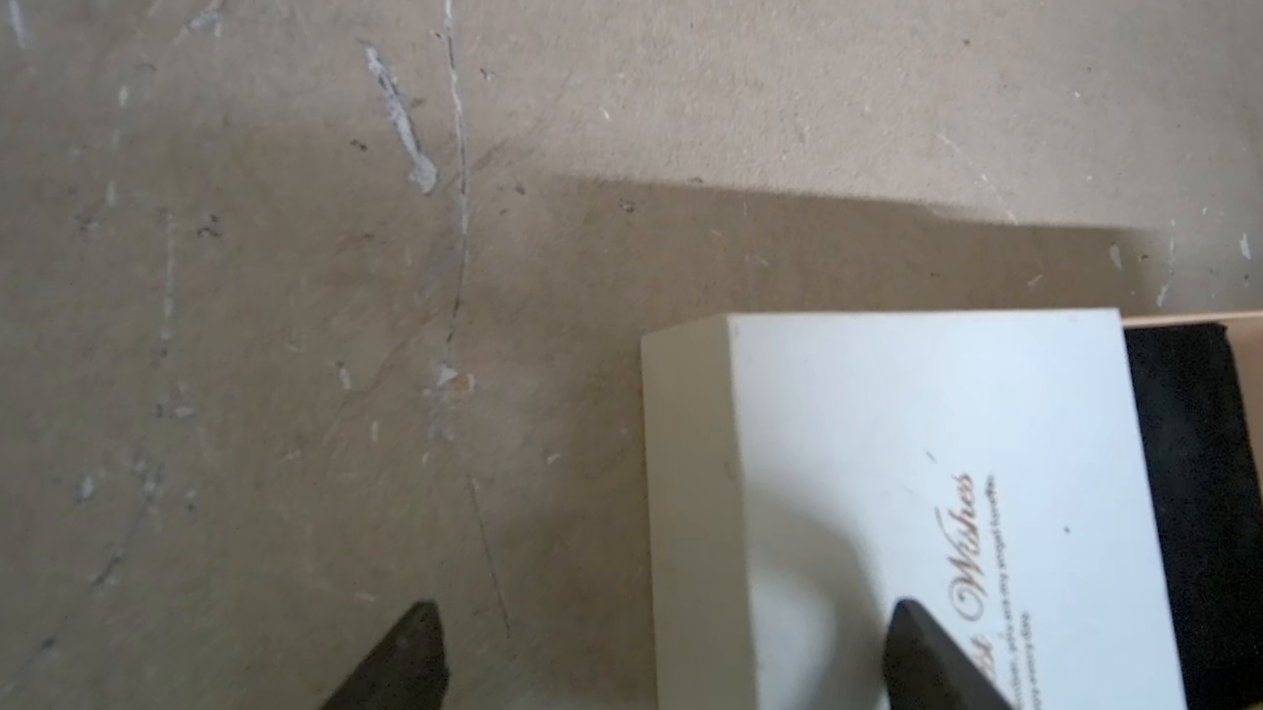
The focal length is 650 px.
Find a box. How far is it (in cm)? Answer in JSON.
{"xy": [883, 456], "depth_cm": 10.2}
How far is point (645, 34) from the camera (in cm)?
14.0
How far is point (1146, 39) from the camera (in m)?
0.220
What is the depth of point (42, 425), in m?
0.090
